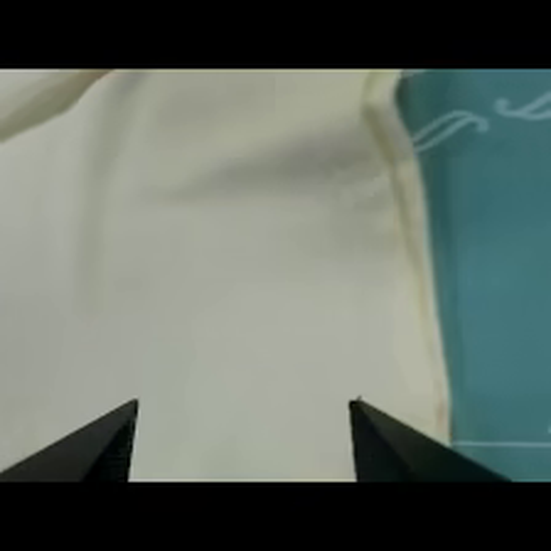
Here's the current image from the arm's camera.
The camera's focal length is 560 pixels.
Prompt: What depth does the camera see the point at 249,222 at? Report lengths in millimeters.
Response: 240 mm

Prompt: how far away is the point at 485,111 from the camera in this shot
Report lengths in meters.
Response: 0.177 m

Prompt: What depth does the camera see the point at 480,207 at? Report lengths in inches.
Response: 7.4 in

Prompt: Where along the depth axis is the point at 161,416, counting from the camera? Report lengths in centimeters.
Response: 31.4 cm

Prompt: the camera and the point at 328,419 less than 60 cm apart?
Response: yes

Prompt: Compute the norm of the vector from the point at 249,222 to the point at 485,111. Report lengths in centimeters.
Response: 9.9 cm

